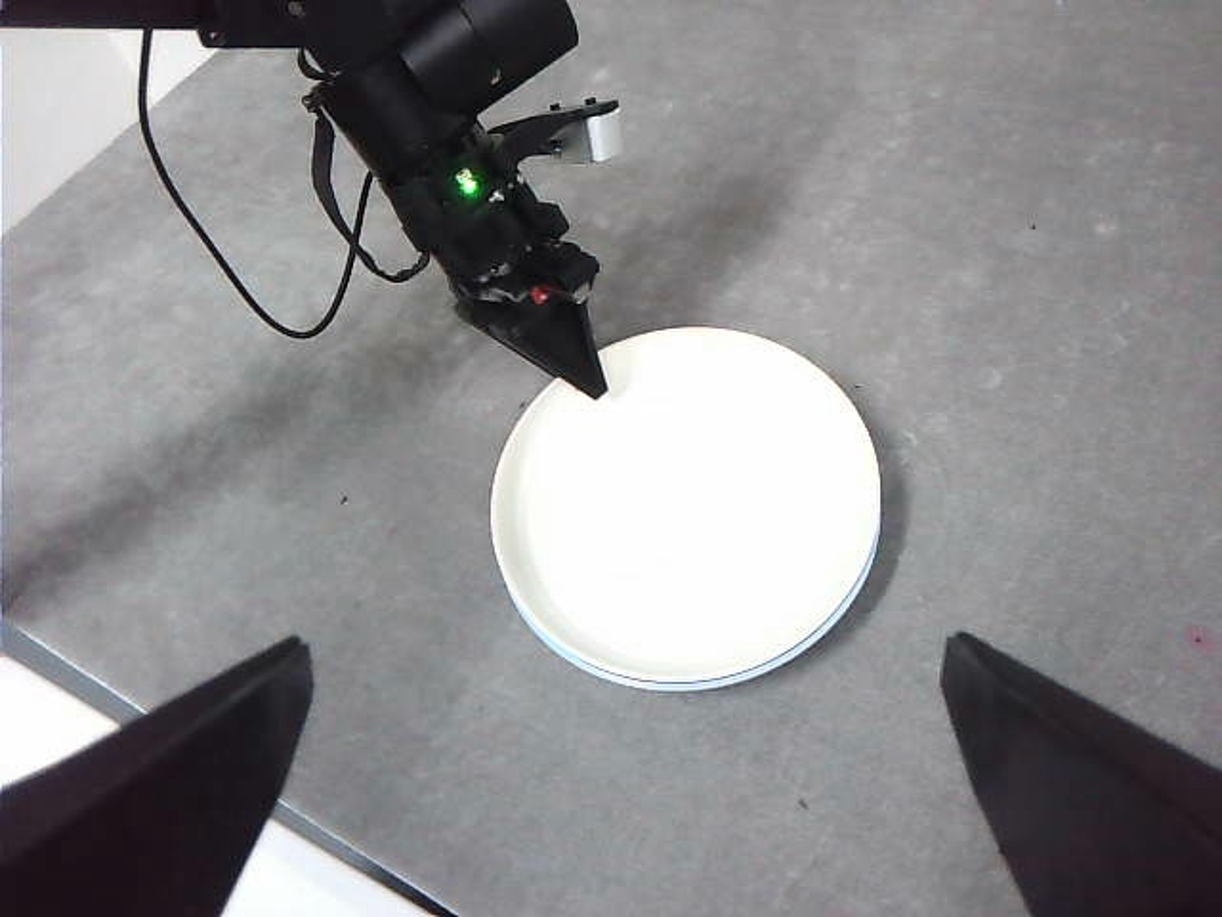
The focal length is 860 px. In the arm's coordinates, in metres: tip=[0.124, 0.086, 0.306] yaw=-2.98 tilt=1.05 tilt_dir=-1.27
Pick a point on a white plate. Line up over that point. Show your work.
White plate: at (690, 509)
Where the gripper would land: below the image
Offset right in the image ≈ -0.028 m
Offset up in the image ≈ 0.214 m
Image right, in the arm's axes = (cos(yaw), sin(yaw)) = (cos(-2.98), sin(-2.98)) = (-0.987, -0.161)
Image up, in the arm's axes = (-sin(yaw), cos(yaw)) = (0.161, -0.987)
Move = offset right × image right + offset up × image up = -0.028 × (-0.987, -0.161) + 0.214 × (0.161, -0.987) = (0.062, -0.207) m
Goal = tip + move = (0.124, 0.086) + (0.062, -0.207) = (0.186, -0.121) m
Length of the move = √(0.062² + (-0.207)²) = 0.216 m
Lined up before moving (within 0.02 m)? 0.216 ≥ 0.02, so no
